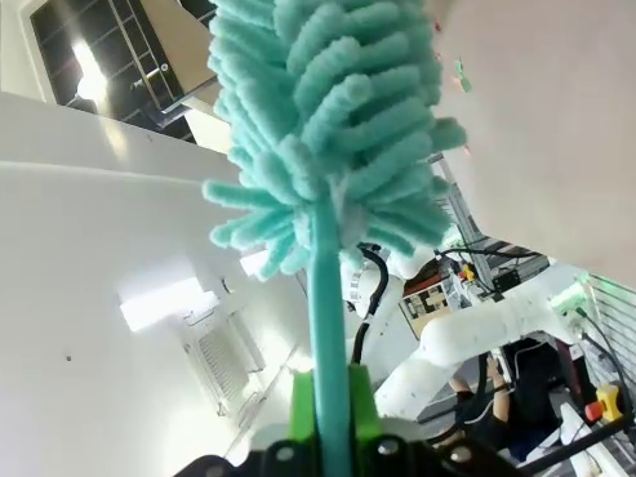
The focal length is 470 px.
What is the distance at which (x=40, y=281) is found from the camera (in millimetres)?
1958

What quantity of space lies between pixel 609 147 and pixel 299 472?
0.381 metres

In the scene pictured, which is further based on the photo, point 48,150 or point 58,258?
point 48,150

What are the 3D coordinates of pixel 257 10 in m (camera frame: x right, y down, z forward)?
(-0.019, -0.075, 0.139)

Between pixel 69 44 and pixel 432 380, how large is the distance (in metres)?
6.783

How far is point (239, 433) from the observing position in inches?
117.43

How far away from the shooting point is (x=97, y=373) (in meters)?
2.046

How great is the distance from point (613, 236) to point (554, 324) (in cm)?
57.9

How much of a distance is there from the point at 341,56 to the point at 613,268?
44.8 centimetres

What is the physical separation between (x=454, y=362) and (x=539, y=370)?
1.735 meters

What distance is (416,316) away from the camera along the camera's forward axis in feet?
10.593

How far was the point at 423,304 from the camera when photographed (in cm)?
325.3

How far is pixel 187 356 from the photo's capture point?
2878 mm

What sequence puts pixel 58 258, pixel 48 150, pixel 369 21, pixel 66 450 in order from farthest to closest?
pixel 48 150
pixel 58 258
pixel 66 450
pixel 369 21

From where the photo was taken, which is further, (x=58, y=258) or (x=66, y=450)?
(x=58, y=258)

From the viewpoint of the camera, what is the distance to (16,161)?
2.079 meters

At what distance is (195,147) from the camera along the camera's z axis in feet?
15.680

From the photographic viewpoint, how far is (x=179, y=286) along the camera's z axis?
3.220m

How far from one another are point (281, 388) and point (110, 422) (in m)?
2.208

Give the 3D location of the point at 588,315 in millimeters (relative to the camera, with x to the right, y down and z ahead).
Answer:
(575, 154, 856)

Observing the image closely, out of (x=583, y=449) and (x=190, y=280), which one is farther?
(x=190, y=280)

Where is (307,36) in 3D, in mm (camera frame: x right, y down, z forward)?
(-3, -61, 130)

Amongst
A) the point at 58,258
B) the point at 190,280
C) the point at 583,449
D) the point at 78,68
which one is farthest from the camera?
the point at 78,68
